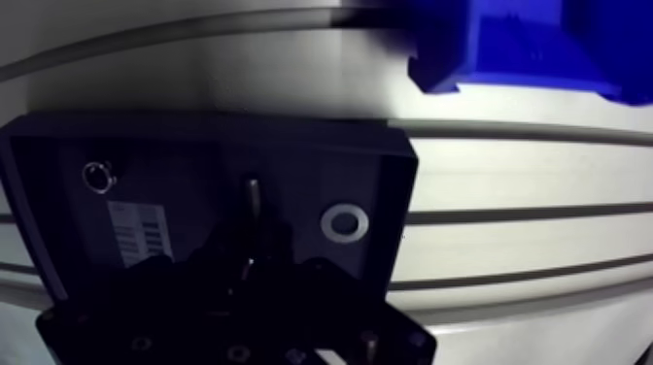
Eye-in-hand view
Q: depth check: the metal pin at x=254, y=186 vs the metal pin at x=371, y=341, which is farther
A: the metal pin at x=254, y=186
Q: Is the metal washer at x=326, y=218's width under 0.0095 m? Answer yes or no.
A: no
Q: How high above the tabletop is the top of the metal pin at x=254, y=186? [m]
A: approximately 0.016 m
